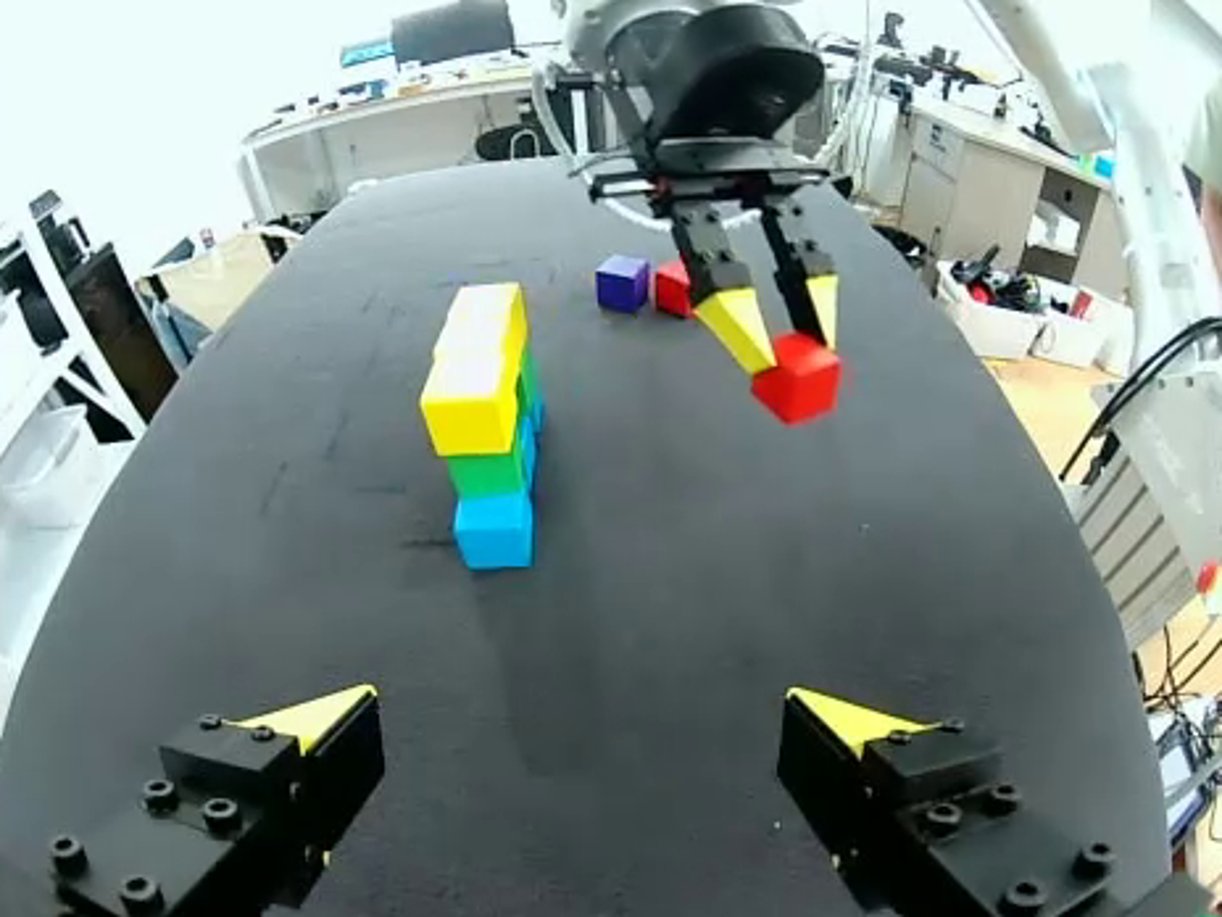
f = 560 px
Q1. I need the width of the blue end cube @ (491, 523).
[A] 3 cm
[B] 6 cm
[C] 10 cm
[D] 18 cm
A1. [A]

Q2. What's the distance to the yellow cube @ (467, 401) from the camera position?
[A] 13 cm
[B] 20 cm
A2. [B]

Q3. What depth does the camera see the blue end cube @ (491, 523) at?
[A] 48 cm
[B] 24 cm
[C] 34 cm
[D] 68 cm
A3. [B]

